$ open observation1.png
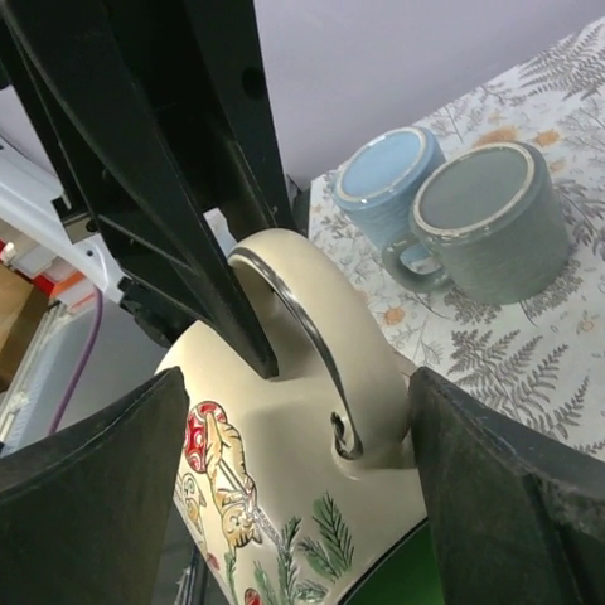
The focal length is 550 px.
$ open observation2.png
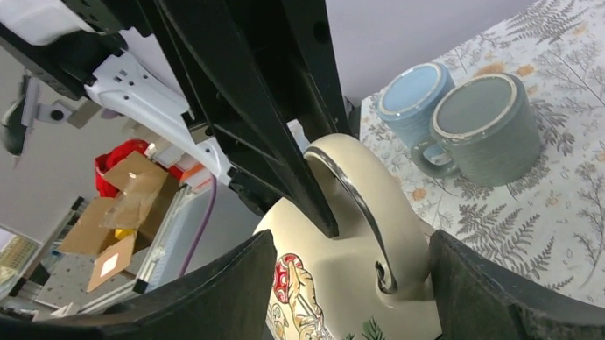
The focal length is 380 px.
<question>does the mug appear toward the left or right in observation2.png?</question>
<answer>right</answer>
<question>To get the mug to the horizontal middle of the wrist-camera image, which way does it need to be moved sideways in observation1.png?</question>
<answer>left</answer>
